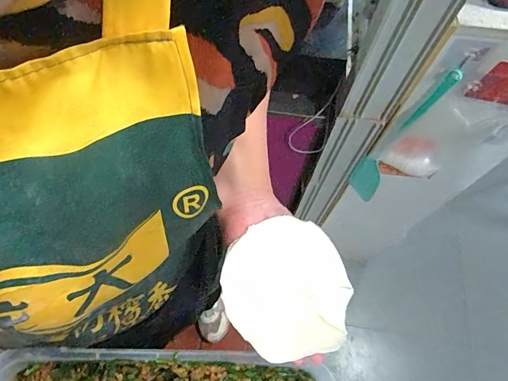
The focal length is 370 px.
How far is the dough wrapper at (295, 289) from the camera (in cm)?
34.3
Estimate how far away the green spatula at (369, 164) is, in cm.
71.0
